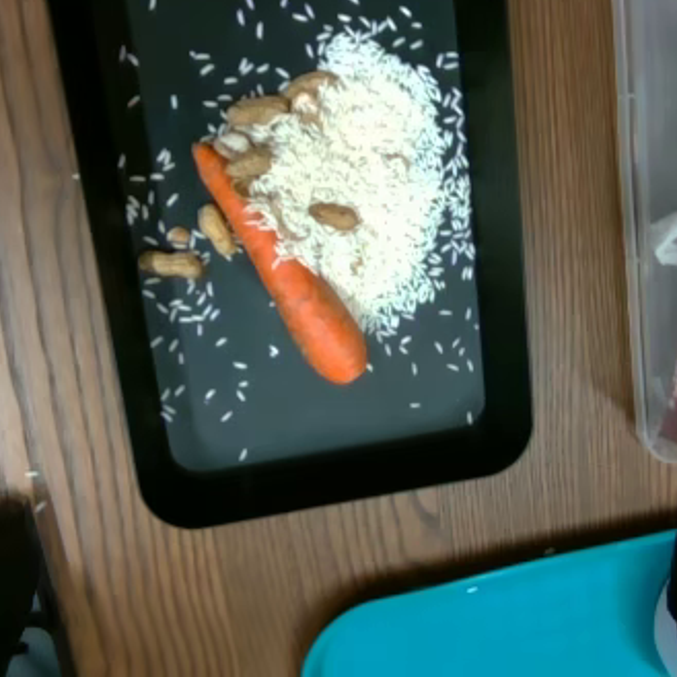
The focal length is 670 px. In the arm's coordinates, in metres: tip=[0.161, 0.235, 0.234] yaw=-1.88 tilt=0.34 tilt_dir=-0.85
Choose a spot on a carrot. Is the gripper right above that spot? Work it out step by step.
Carrot: pixel (324, 330)
Going straight down, the gripper lands at: (265, 298)
Error right in the picture ≈ 0.026 m
Error up in the picture ≈ -0.012 m
Picture right, in the arm's axes = (cos(yaw), sin(yaw)) = (cos(-1.88), sin(-1.88)) = (-0.304, -0.953)
Picture up, in the arm's axes = (-sin(yaw), cos(yaw)) = (0.953, -0.304)
Move = error right × picture right + error up × picture up = 0.026 × (-0.304, -0.953) + (-0.012) × (0.953, -0.304) = (-0.019, -0.021) m
Target = tip + move = (0.161, 0.235) + (-0.019, -0.021) = (0.142, 0.214) m
Length of the move = √((-0.019)² + (-0.021)²) = 0.028 m
Lined up (within 0.02 m)? 0.028 ≥ 0.02, so no
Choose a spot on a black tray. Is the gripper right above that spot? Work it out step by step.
Black tray: pixel (319, 443)
Going straight down, the gripper lands at: (265, 298)
Error right in the picture ≈ 0.028 m
Error up in the picture ≈ -0.076 m
Picture right, in the arm's axes = (cos(yaw), sin(yaw)) = (cos(-1.88), sin(-1.88)) = (-0.304, -0.953)
Picture up, in the arm's axes = (-sin(yaw), cos(yaw)) = (0.953, -0.304)
Move = error right × picture right + error up × picture up = 0.028 × (-0.304, -0.953) + (-0.076) × (0.953, -0.304) = (-0.081, -0.004) m
Target = tip + move = (0.161, 0.235) + (-0.081, -0.004) = (0.080, 0.231) m
Length of the move = √((-0.081)² + (-0.004)²) = 0.081 m
Lined up (within 0.02 m)? 0.081 ≥ 0.02, so no
